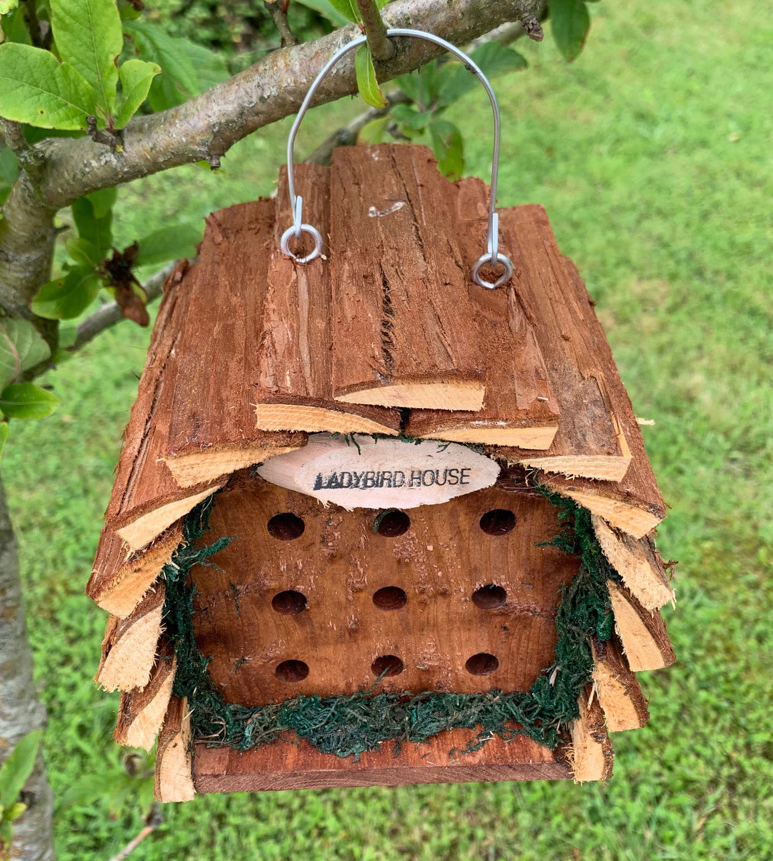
- Grasp planning: width of the curved metal hanger near (298, 201)?
A. 33 cm
B. 7 cm
C. 16 cm
- B.
- Grasp planning: width of the ladybird house near (377, 502)?
A. 5 cm
B. 32 cm
C. 9 cm
D. 17 cm
- D.
- How long is the wooden base board near (374, 765), measured along its longest visible side?
A. 12 cm
B. 8 cm
- A.
